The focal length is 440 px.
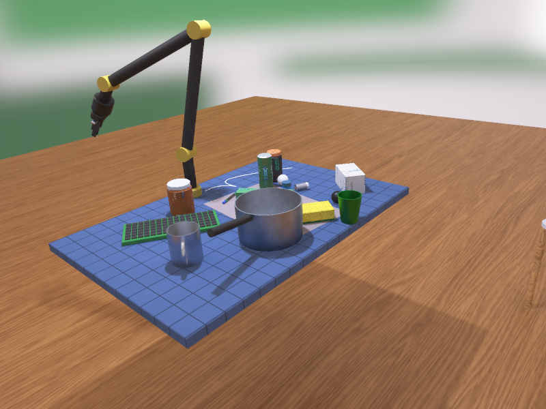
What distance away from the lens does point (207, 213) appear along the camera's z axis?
1.456 m

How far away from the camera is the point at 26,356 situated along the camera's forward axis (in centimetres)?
195.8

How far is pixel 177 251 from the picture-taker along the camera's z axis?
116.2cm

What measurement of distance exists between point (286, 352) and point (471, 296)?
994 millimetres

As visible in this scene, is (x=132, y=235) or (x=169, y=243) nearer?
(x=169, y=243)

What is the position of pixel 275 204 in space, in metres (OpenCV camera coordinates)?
(0.008, -0.001, 1.383)

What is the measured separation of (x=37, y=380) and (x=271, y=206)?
1298mm

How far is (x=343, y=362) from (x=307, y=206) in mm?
799

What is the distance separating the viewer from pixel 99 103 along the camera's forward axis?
1597 mm

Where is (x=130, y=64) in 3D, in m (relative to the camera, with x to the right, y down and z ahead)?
(-0.491, -0.481, 1.494)

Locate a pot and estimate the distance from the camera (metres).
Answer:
(266, 226), 1.200 metres

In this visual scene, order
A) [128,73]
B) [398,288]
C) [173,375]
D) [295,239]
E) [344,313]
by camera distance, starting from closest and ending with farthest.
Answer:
[295,239]
[128,73]
[173,375]
[344,313]
[398,288]

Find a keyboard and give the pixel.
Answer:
[160, 225]

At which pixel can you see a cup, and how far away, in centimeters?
(349, 206), 132.4 centimeters

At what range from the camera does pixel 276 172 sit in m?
1.703

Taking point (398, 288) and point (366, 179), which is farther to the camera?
point (398, 288)

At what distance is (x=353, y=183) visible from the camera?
155.1 cm

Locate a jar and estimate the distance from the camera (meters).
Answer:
[180, 197], 1.441 meters

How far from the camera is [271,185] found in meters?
1.651

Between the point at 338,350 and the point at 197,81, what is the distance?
1251 millimetres

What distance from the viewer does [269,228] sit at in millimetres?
1203
